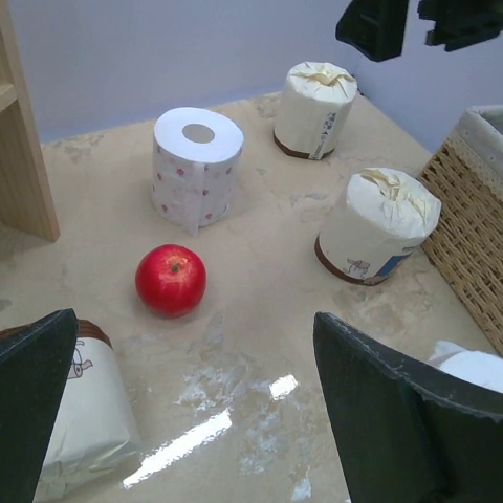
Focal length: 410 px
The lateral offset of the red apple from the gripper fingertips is 1.4 inches left.
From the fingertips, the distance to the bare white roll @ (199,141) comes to 15.3 inches.
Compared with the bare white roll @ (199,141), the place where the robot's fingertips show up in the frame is lower.
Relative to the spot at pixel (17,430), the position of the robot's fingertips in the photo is higher.
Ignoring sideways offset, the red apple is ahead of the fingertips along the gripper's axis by 7.1 inches.
